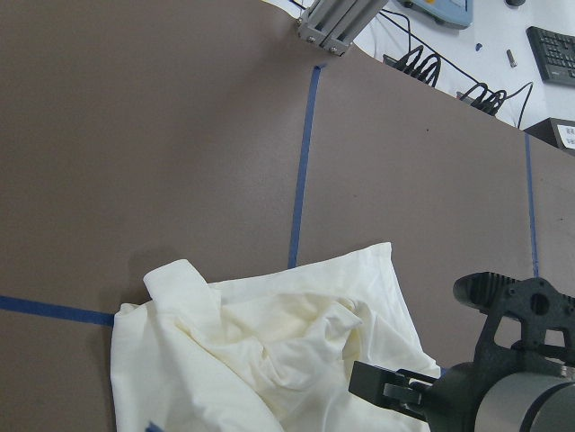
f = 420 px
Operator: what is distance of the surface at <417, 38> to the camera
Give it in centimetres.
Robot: 79.0 cm
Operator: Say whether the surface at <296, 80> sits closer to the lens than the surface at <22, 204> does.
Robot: no
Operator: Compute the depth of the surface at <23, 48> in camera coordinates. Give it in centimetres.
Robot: 38.0 cm
